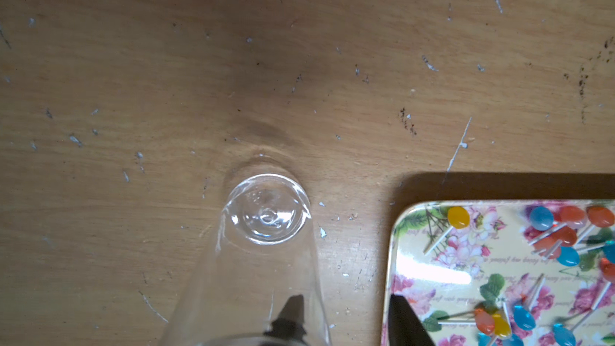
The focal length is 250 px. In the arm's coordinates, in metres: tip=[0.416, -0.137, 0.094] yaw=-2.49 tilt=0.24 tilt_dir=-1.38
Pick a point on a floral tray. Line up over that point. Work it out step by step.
Floral tray: at (486, 250)
Spot straight below the gripper: (329, 215)
Offset right in the image ≈ 0.117 m
Offset up in the image ≈ -0.029 m
Image right, in the arm's axes = (cos(yaw), sin(yaw)) = (cos(-2.49), sin(-2.49)) = (-0.795, -0.606)
Image up, in the arm's axes = (-sin(yaw), cos(yaw)) = (0.606, -0.795)
Move = offset right × image right + offset up × image up = 0.117 × (-0.795, -0.606) + (-0.029) × (0.606, -0.795) = (-0.111, -0.048) m
Target = tip + move = (0.416, -0.137) + (-0.111, -0.048) = (0.305, -0.185) m
Distance to move = √((-0.111)² + (-0.048)²) = 0.121 m
Lined up to begin with (within 0.02 m)? 0.121 ≥ 0.02, so no
